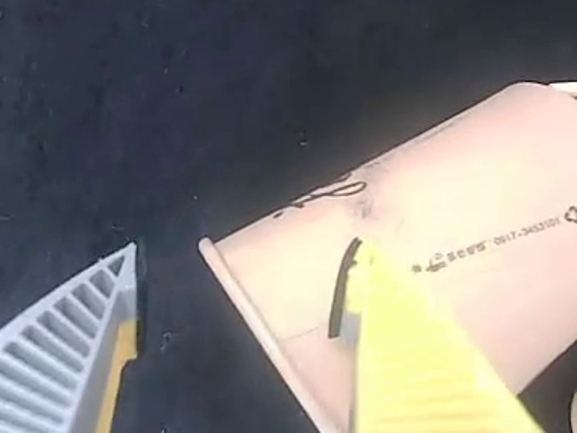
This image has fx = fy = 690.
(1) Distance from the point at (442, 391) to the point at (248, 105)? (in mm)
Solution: 103 millimeters
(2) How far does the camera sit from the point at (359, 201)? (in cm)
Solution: 14.8 centimeters
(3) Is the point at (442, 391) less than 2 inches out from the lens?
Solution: no
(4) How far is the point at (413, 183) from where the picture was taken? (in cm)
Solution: 14.9 centimeters
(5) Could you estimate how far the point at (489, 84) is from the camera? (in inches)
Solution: 7.5 inches
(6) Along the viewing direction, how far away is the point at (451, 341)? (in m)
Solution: 0.108 meters
